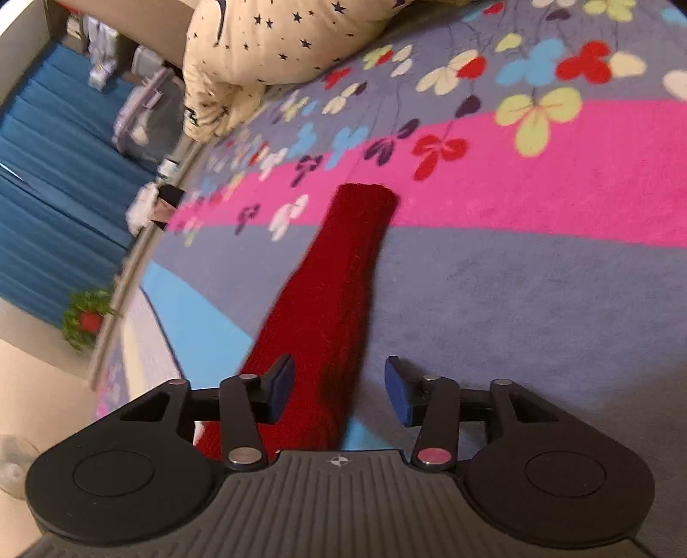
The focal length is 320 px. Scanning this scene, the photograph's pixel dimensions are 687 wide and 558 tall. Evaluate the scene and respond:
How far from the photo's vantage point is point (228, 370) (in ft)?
0.995

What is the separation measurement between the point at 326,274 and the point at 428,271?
0.078 metres

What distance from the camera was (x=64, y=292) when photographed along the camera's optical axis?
1725 mm

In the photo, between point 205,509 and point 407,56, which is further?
point 407,56

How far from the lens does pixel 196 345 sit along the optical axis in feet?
1.287

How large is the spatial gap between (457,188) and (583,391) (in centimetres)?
14.9

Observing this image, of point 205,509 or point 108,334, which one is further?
point 108,334

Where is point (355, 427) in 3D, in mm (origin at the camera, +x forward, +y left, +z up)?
(168, -8, -78)

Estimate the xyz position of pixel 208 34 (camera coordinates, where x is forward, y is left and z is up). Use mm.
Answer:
(584, 341, 650)

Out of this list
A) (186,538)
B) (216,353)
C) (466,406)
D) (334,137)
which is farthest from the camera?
(334,137)

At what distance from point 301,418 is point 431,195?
0.547 feet

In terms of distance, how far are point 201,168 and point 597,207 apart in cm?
137.8

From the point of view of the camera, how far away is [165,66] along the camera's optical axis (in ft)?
4.771

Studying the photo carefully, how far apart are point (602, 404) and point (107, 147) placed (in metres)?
2.666

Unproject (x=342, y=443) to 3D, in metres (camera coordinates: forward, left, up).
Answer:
(0.165, -0.001, -0.087)

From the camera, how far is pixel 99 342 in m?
1.493

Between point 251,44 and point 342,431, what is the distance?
0.727m

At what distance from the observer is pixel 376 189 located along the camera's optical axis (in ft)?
0.797

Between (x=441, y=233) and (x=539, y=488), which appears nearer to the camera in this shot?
(x=539, y=488)

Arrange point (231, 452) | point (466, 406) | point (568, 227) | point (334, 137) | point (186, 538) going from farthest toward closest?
1. point (334, 137)
2. point (568, 227)
3. point (466, 406)
4. point (231, 452)
5. point (186, 538)

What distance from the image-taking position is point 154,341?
58.5 cm

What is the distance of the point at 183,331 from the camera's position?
0.460 metres

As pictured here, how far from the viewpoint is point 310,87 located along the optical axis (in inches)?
23.61
